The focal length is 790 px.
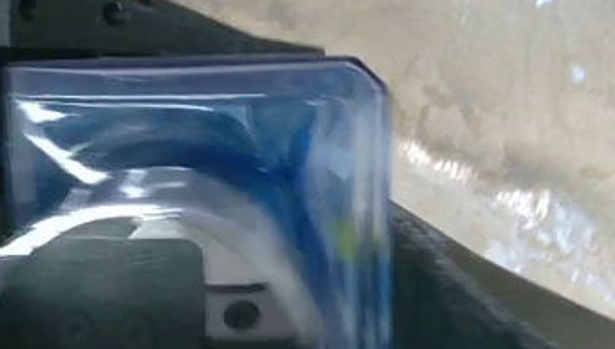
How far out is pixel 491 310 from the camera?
0.09 meters

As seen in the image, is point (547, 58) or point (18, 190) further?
point (547, 58)

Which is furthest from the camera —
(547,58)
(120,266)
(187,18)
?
(547,58)

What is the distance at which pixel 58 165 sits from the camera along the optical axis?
11.5cm

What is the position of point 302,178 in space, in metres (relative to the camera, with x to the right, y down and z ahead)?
(-0.001, 0.000, 0.119)

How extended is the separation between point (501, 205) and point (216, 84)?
33.7 centimetres

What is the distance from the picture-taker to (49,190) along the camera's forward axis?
116 millimetres

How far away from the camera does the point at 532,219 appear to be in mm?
426

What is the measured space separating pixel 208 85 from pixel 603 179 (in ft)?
1.08

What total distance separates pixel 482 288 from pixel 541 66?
33.9 cm

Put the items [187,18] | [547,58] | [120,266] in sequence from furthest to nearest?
[547,58] → [187,18] → [120,266]

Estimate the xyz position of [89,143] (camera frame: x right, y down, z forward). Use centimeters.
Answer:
(-3.3, -0.5, 11.5)

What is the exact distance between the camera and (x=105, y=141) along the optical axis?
0.376ft

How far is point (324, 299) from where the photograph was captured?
117mm

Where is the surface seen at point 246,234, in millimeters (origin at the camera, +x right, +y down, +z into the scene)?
(-9, 8, 112)

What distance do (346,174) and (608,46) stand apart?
318 millimetres

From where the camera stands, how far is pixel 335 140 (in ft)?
0.39

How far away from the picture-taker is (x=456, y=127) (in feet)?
1.46

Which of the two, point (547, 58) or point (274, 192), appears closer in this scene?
point (274, 192)

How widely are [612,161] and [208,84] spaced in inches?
12.87

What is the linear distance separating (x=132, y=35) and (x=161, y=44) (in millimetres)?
10

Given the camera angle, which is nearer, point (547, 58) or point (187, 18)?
point (187, 18)

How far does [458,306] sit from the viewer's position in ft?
0.32
